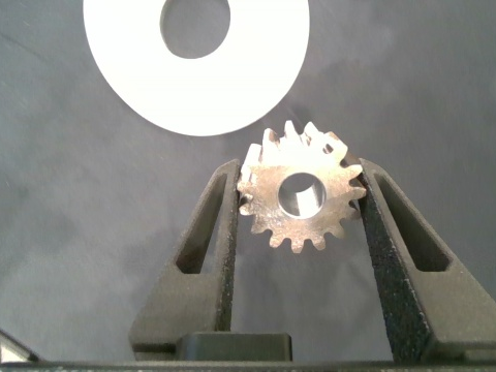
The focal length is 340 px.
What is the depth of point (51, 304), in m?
0.26
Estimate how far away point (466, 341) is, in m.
0.06
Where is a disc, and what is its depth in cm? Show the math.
Pixel: (194, 62)
Opposite edges: (99, 68), (300, 68)
Size in pixels = 300 - 99 = 201 px
Real size ≈ 13.1 cm
Distance from the camera = focal length * real size / size in pixels = 340 * 13.1 / 201 = 22.2 cm
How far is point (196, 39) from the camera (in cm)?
21.8
